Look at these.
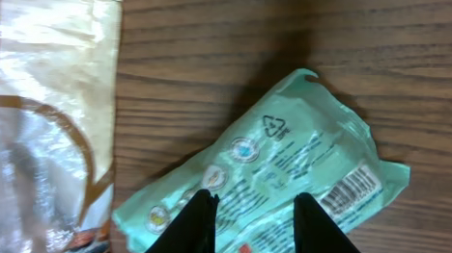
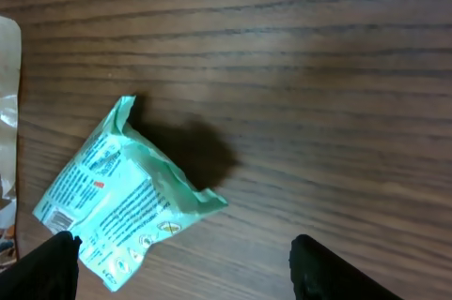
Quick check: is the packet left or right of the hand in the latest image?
Left
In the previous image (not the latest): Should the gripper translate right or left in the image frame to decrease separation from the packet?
Right
